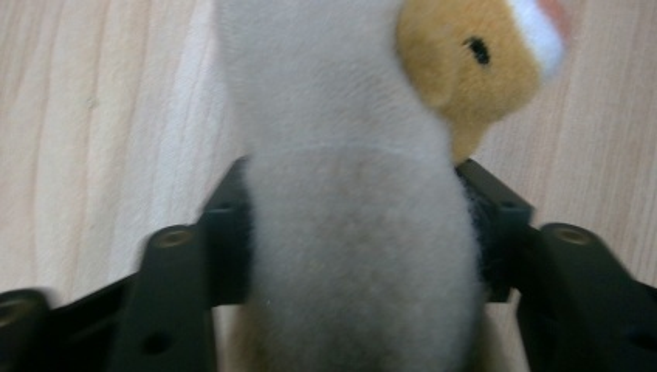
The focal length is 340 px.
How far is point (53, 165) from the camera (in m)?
0.109
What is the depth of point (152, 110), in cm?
11.1
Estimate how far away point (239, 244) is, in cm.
7.6
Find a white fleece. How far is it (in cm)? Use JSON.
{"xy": [363, 306], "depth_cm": 6.6}
